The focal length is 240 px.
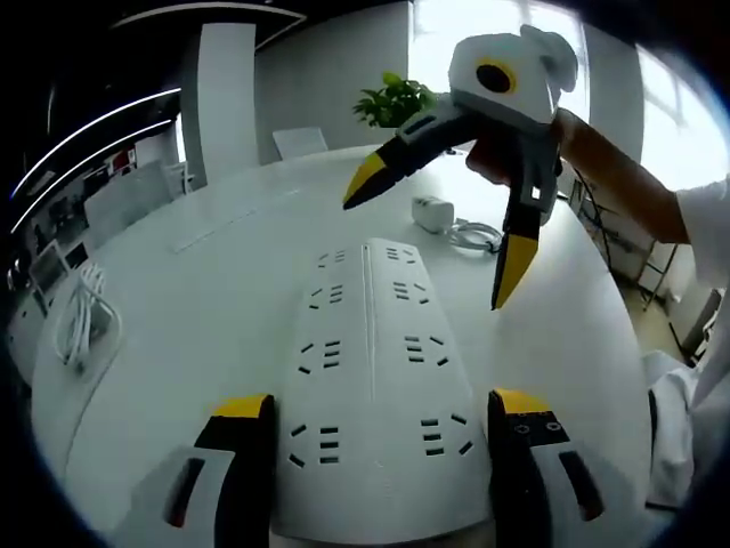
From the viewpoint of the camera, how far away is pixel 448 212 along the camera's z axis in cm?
27.2

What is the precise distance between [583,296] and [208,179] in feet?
9.293

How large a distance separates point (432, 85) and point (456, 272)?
2492mm

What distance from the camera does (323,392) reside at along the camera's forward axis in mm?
97

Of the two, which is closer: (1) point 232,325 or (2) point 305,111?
(1) point 232,325

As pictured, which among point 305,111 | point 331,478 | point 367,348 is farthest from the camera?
point 305,111

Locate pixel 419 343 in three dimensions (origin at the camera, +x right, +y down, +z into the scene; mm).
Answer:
(22, 30, 120)

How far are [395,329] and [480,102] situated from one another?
165mm

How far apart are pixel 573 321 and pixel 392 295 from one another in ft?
0.553

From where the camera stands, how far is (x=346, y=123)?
2.291 meters

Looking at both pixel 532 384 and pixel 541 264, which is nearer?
pixel 532 384

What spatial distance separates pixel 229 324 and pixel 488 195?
0.512 m

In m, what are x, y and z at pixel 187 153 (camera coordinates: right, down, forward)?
(-2.123, -1.459, 1.782)

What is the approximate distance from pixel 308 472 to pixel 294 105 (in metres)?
3.319

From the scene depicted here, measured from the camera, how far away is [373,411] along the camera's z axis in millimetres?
88

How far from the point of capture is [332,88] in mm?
2047

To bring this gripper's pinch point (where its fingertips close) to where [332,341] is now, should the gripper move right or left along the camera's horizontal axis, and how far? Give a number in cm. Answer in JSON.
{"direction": "left", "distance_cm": 2.0}

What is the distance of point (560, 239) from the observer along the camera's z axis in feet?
0.976

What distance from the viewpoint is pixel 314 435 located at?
3.19 inches

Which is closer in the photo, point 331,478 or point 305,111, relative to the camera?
point 331,478

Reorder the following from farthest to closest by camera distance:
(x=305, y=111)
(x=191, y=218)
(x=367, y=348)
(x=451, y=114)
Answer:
(x=305, y=111)
(x=191, y=218)
(x=451, y=114)
(x=367, y=348)

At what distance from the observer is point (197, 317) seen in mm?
169

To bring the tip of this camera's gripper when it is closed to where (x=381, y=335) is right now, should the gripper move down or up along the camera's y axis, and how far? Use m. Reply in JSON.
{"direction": "up", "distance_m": 0.024}

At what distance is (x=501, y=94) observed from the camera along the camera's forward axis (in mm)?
103

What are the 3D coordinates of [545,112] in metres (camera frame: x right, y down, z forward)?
(0.106, -0.107, 0.094)

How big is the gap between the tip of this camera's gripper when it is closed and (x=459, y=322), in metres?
0.081

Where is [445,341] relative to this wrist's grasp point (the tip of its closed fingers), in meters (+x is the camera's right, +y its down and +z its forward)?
(0.040, -0.019, 0.001)
